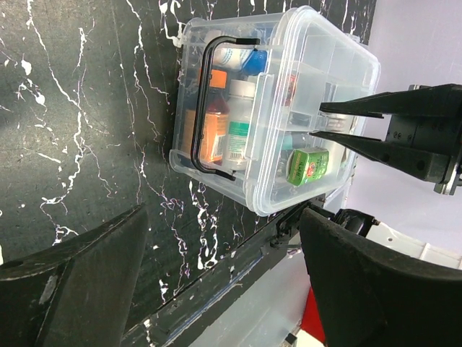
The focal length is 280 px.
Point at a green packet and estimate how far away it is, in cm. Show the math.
Location: (307, 168)
Opposite edges: (308, 148), (308, 181)
Size in pixels = 181 - 148 = 33 px
Real size ~ 3.4 cm
Depth = focal length * real size / size in pixels = 280 * 3.4 / 33 = 28.8 cm
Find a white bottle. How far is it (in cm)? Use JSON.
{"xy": [240, 103], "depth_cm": 29.0}
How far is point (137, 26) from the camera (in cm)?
23.6
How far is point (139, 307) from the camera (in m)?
0.342
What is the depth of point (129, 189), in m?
0.280
